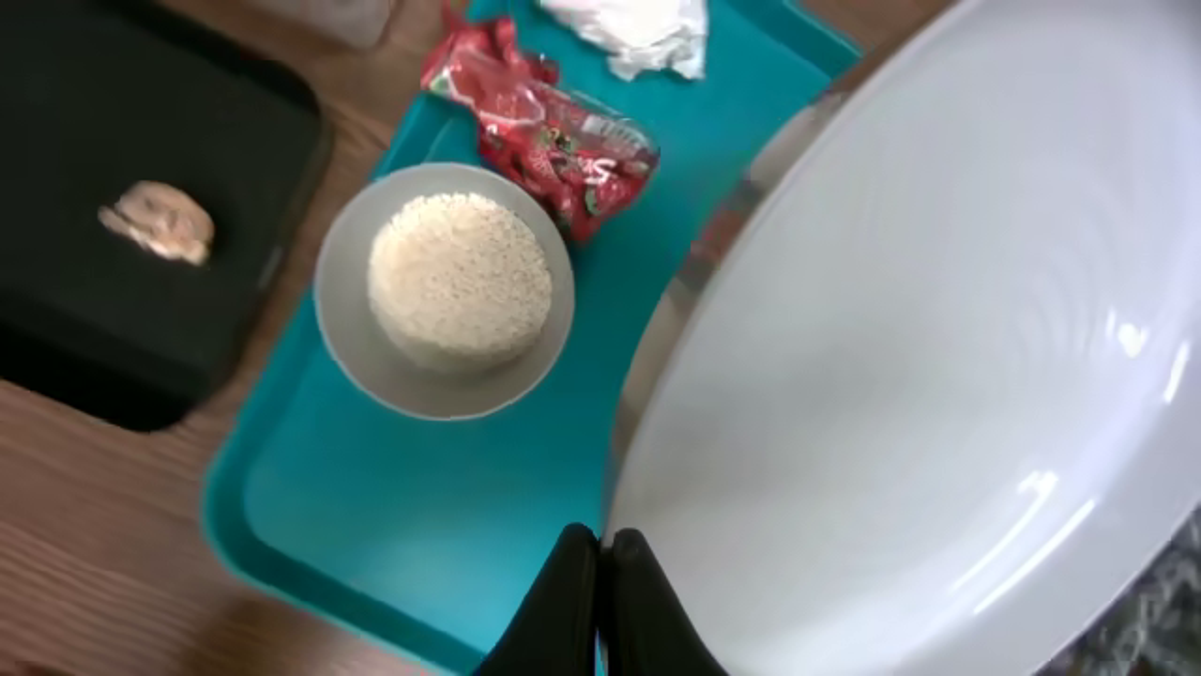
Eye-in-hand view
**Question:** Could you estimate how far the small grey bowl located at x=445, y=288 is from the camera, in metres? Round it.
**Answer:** about 0.32 m

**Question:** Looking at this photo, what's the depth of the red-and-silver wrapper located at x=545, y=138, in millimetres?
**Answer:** about 292 mm

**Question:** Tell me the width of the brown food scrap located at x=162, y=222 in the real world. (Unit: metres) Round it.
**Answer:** about 0.03 m

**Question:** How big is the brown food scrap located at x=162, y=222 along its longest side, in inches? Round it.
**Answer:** about 2 in

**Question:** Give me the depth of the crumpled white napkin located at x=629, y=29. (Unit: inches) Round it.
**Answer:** about 12 in

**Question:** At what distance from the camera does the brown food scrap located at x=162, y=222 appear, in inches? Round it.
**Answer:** about 12 in

